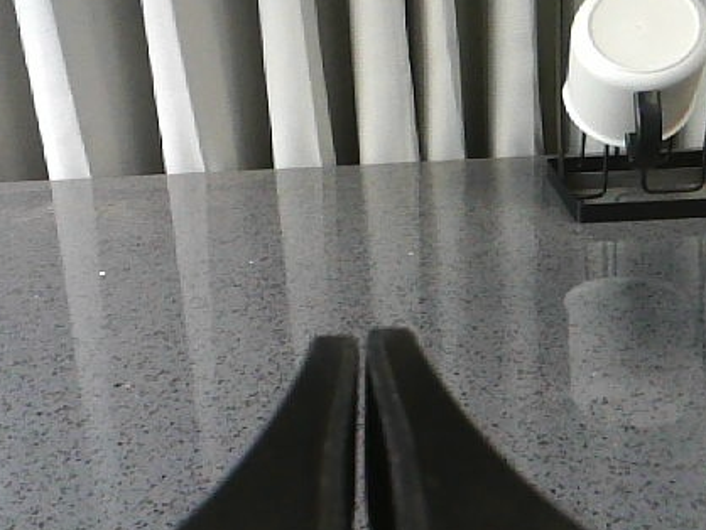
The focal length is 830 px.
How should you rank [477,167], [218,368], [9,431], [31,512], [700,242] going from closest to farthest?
[31,512] → [9,431] → [218,368] → [700,242] → [477,167]

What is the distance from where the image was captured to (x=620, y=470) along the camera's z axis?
1.095 ft

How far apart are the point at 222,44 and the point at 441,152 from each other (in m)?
0.235

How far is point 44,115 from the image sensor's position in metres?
0.806

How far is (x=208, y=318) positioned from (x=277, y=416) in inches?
16.24

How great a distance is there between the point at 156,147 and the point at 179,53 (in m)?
0.132

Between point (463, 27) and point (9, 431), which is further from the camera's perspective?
point (463, 27)

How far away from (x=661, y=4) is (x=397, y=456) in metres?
0.520

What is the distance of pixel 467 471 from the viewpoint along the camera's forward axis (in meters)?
0.079

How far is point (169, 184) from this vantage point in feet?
2.547

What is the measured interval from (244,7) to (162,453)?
528mm

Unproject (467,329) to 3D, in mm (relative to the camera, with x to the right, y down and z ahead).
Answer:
(62, 35, 454)

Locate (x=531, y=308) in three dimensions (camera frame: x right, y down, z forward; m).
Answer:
(0.101, 0.024, 0.474)

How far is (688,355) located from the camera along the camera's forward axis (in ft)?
1.348

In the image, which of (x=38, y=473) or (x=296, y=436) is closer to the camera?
(x=296, y=436)

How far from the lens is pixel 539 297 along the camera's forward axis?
1.589 feet

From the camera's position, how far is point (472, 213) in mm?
634

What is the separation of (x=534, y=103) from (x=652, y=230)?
0.785 feet

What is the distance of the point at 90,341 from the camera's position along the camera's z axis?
18.93 inches

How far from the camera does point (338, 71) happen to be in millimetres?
793

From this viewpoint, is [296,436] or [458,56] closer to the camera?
[296,436]

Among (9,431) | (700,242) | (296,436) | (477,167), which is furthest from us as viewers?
(477,167)

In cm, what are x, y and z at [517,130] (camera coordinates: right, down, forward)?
(15.8, -12.8, 77.9)
